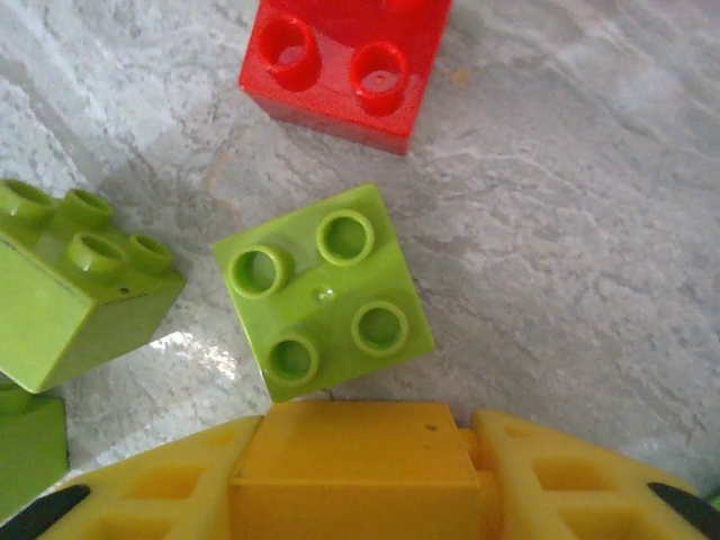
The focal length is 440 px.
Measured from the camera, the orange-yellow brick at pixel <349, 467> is 7 centimeters away.
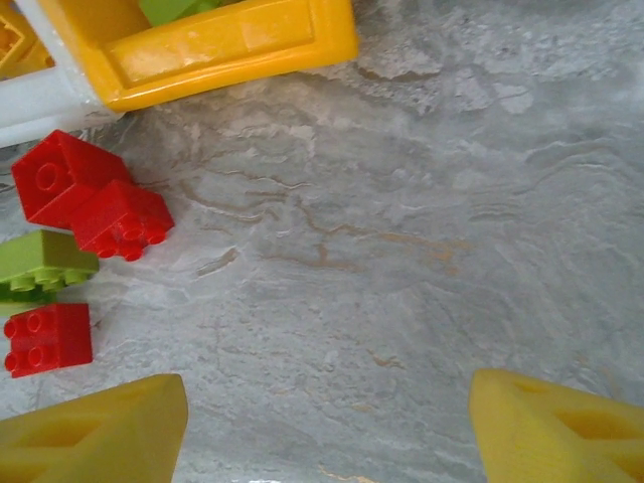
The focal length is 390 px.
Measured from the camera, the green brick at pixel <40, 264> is 18 centimeters away.
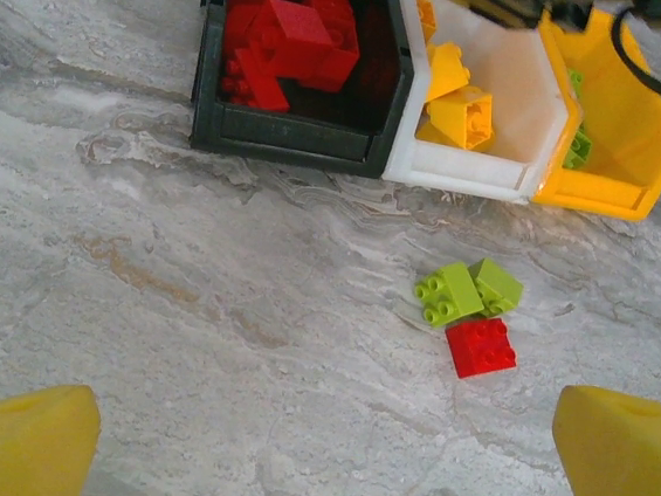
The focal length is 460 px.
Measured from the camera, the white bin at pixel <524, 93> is 34 centimeters away.
